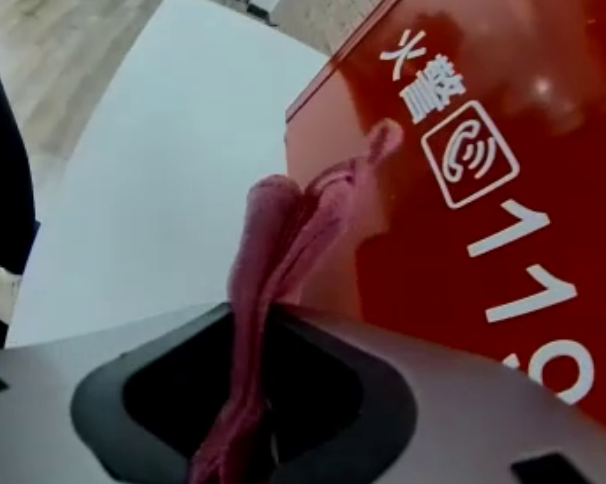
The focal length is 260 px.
Is point x=333, y=76 more in the foreground than point x=494, y=240?
=> no
Depth estimate for point x=136, y=95, please. In cm, please. Digits only.
=> 19.7
Depth of point x=162, y=305 from the viewer? In cm, please. Digits only.
=> 17.3
Figure out whether point x=39, y=83 or point x=71, y=6 is nearer the camera.
=> point x=39, y=83
Please determine how far apart point x=71, y=6 and point x=162, y=305 are. In cm, please. Digits only.
=> 195.7
How far from point x=39, y=83 is point x=494, y=240? In cm, please. Digits only.
=> 148.2
Any idea how far point x=203, y=250 is from point x=333, y=76? In cm, please. Digits only.
=> 19.1
Can you tell how far point x=203, y=250 is from the camera? In cm, please. Digits only.
=> 20.2
